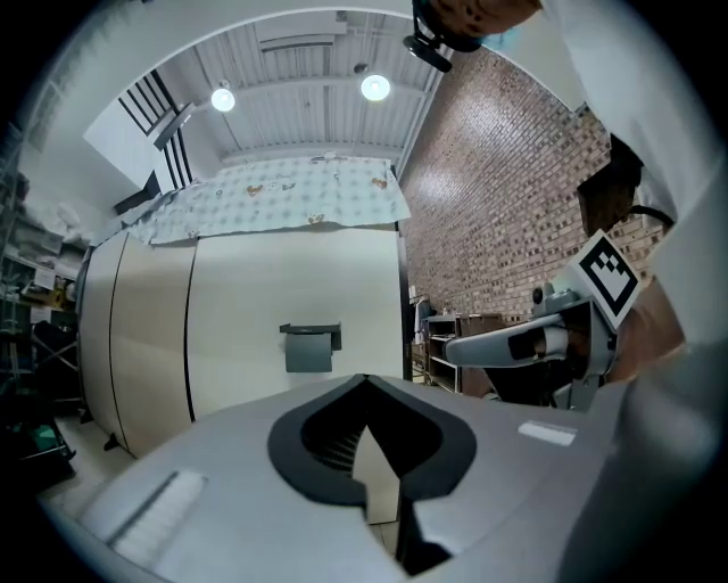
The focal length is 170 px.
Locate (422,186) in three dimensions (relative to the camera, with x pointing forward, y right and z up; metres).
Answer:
(3.379, 1.320, 2.340)

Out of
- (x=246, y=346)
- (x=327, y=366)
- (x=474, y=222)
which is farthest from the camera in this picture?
(x=474, y=222)

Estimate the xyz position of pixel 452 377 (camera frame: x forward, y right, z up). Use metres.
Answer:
(2.339, 1.383, -1.355)

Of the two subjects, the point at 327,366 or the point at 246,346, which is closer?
the point at 327,366

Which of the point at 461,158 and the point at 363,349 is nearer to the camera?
the point at 363,349

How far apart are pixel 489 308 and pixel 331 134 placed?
5308mm

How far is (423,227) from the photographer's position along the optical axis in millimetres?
3442

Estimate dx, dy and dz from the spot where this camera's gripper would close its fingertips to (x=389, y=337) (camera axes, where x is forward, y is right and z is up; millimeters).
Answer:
(484, 85, -114)

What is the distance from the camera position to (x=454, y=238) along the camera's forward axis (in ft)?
8.240

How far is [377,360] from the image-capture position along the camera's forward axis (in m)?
0.576

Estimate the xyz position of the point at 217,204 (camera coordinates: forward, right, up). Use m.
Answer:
(0.611, -0.683, 0.406)

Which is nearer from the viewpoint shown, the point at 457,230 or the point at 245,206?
the point at 245,206

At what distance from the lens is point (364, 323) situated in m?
0.593

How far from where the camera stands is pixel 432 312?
10.116 ft

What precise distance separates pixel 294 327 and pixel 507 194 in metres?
2.385

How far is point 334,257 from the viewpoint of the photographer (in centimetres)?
62.5

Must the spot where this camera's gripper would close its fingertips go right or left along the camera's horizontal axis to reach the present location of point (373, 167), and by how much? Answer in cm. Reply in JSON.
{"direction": "right", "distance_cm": 4.1}

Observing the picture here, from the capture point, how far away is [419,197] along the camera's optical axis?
3.580 meters

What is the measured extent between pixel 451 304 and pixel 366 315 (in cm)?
249.7

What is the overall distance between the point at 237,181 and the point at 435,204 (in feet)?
10.671

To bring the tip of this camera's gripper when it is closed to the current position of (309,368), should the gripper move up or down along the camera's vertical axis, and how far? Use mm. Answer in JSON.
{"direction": "down", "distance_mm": 161}

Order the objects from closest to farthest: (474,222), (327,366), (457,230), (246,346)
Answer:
(327,366)
(246,346)
(474,222)
(457,230)

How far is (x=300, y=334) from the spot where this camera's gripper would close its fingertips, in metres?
0.410

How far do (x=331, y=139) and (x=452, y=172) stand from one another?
3.511 metres

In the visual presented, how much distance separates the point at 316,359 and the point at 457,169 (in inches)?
126.37

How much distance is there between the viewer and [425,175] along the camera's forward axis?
3177mm

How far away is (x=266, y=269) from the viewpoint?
0.593 metres
